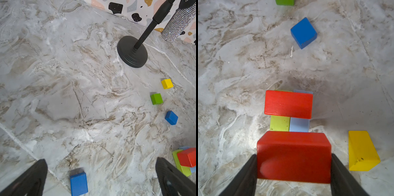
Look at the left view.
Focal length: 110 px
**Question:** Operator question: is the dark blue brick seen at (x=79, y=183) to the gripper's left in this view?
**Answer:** yes

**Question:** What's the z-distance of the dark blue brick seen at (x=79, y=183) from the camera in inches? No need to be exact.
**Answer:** 8 inches

